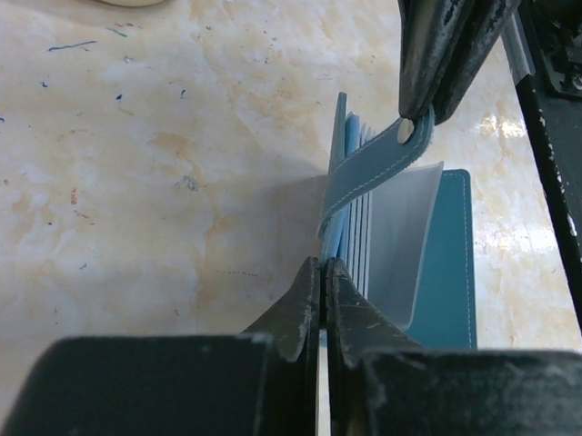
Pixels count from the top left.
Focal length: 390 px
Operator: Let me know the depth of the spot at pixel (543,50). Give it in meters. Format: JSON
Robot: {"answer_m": 0.341}
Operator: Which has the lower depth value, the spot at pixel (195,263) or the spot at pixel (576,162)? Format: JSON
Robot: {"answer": "spot at pixel (195,263)"}
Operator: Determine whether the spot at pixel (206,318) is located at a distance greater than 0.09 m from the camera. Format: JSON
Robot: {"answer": true}
